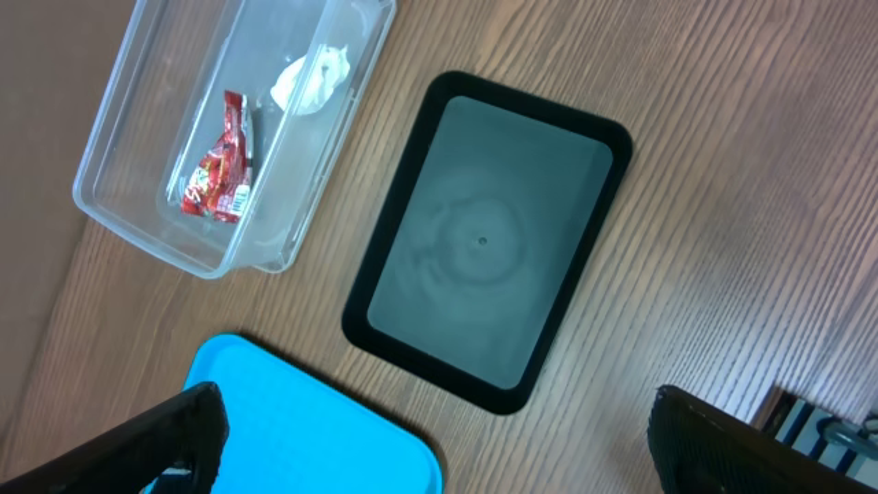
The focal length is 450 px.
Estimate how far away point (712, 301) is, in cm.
38.5
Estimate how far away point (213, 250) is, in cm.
49.1
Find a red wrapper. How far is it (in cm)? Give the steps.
Position in the image: (217, 190)
Opposite edges: (208, 215), (247, 111)
Apparent span = √((247 − 208)² + (215 − 111)²) = 111 px
True span ≈ 11.5 cm
Distance from the camera = focal length × true span / apparent span = 450 × 11.5 / 111 = 46.6 cm
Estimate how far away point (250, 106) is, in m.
0.48
